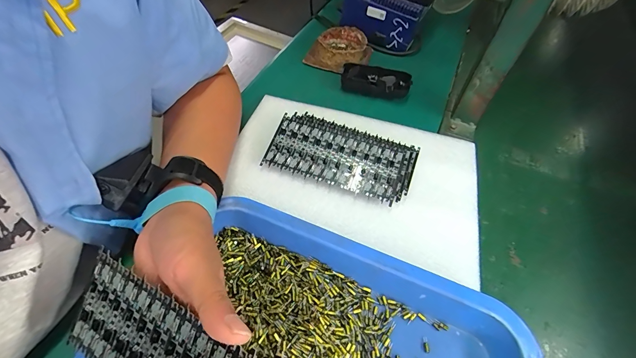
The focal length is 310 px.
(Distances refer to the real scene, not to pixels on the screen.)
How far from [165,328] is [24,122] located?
160mm

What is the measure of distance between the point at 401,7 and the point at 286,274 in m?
0.469

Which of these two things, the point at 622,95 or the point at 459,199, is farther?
the point at 622,95

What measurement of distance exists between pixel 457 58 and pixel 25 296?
0.663 meters

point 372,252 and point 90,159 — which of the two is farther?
point 372,252

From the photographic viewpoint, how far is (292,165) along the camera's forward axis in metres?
0.379

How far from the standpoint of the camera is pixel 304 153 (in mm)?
386

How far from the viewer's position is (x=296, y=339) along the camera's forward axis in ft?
0.911

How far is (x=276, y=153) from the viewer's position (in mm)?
387

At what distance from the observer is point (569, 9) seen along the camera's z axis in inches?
18.85

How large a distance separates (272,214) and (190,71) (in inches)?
7.21

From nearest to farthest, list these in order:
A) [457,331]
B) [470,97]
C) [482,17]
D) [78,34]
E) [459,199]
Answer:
[78,34] → [457,331] → [459,199] → [470,97] → [482,17]

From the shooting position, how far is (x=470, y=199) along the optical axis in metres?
0.385

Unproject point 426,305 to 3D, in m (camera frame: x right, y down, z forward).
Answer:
(0.104, 0.121, 0.295)

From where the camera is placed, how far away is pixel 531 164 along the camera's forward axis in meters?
0.434

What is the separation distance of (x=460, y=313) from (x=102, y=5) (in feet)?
1.243

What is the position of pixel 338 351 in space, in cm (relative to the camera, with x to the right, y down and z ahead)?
(1.8, 15.2, 27.2)

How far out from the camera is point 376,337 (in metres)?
0.283

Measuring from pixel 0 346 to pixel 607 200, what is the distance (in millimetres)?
687

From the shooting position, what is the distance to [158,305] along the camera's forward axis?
0.711 feet

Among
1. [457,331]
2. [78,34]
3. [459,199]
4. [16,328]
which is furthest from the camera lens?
[459,199]

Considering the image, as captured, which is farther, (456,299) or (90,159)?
(456,299)

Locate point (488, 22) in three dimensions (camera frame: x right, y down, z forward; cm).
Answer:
(33.0, -30.1, 59.4)
